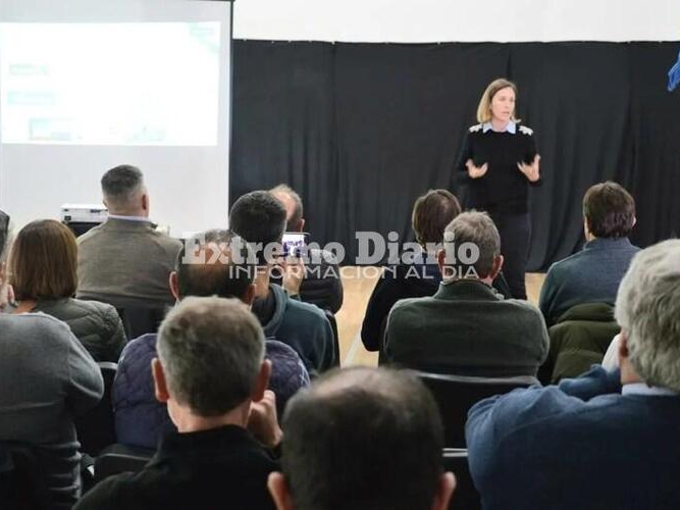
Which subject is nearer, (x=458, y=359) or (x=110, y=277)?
(x=458, y=359)

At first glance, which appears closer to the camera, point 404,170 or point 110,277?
point 110,277

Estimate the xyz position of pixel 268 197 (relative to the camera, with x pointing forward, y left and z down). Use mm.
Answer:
(2732, 246, -199)

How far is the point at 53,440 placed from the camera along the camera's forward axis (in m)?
1.86

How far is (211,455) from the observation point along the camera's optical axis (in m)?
1.20

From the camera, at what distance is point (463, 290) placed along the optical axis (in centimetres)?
233

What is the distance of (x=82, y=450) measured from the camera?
223cm

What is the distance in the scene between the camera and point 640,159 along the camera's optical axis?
7.65 m

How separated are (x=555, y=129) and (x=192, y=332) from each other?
6.89 meters

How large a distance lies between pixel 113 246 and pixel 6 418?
147 cm

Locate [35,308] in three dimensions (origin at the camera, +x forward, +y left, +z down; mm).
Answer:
(2320, 897, 157)

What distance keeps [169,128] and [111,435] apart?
3.36 m

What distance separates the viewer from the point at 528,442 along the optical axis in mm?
1364

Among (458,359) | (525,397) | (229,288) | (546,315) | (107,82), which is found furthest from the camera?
(107,82)

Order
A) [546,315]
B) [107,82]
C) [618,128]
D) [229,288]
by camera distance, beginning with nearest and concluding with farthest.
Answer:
1. [229,288]
2. [546,315]
3. [107,82]
4. [618,128]

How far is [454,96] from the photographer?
7.72 meters

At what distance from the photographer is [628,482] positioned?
4.29 ft

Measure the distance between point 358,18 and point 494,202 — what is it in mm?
3611

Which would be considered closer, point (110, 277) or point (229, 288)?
point (229, 288)

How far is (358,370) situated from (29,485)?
1.04 metres

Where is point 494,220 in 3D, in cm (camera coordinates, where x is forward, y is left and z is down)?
(487, -95, -21)

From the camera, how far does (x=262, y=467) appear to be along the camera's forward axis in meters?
1.21

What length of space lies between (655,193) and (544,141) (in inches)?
46.3
